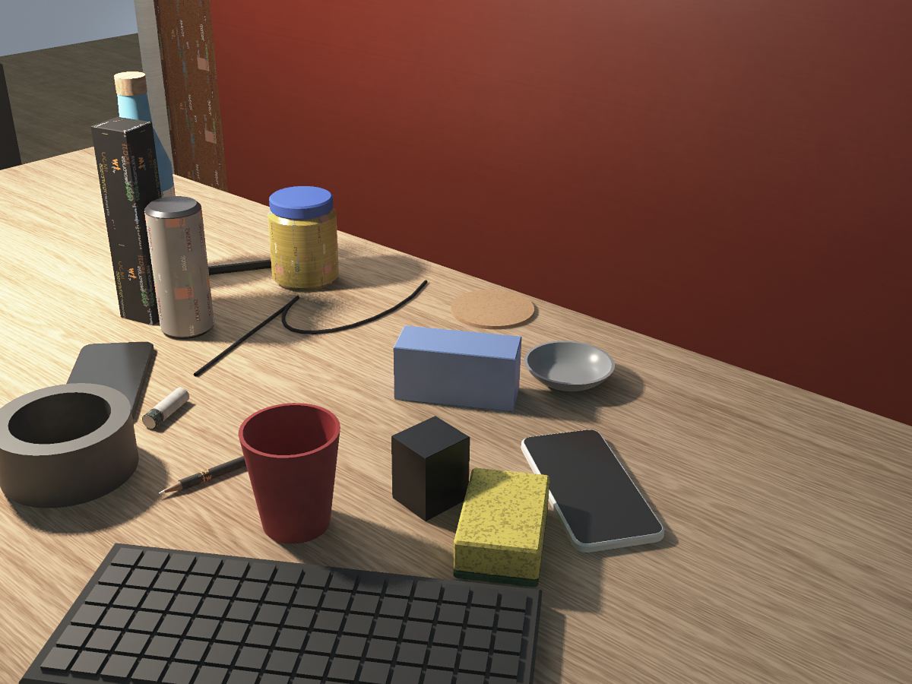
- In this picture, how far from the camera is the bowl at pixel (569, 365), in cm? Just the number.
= 96.6
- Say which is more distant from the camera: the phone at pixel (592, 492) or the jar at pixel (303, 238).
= jar
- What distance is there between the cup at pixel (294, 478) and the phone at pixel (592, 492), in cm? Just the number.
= 23.3
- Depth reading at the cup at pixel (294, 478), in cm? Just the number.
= 69.7
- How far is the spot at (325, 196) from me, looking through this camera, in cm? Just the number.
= 109.6
